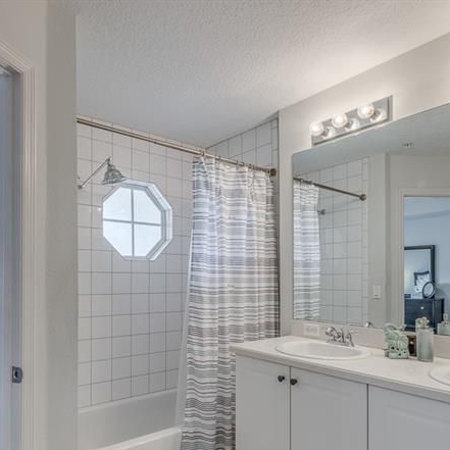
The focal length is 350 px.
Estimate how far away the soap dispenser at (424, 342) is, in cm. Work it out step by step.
Edges: (424, 317), (425, 361)
Physical size ≈ 20.7 cm
Apparent size = √((425 - 424)² + (361 - 317)²) = 44 px
Depth = focal length × physical size / apparent size = 350 × 20.7 / 44 = 164.7 cm
